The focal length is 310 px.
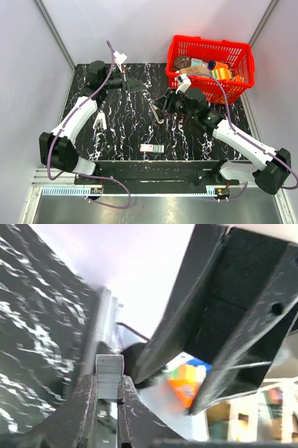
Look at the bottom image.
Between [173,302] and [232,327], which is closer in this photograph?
[173,302]

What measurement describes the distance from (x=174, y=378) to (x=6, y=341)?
606 mm

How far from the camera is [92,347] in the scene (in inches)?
27.39

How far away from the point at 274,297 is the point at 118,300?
0.74m

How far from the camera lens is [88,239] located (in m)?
0.77

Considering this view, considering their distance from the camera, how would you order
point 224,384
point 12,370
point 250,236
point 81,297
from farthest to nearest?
point 81,297, point 12,370, point 250,236, point 224,384

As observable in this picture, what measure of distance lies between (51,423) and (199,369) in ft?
3.13

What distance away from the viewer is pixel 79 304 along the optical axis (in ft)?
2.40

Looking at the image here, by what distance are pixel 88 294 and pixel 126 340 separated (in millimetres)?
171

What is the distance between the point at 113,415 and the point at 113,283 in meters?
0.39

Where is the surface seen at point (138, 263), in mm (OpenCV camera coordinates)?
(-30, -191, 834)

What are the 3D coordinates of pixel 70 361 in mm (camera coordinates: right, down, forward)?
(-159, 51, 615)

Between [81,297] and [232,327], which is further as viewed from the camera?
[81,297]

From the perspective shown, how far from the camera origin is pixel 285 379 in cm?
400.4

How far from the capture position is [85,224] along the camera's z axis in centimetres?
74.1

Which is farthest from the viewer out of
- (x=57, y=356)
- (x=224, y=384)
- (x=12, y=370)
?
(x=57, y=356)

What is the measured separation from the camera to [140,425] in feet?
0.29

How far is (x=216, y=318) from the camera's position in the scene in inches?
9.66

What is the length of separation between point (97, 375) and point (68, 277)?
63.7 centimetres

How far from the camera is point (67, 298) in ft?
2.29

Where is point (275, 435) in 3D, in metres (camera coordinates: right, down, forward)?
(1.414, 1.112, 3.659)

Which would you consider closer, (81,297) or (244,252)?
(244,252)

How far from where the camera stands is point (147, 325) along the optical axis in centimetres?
99.2
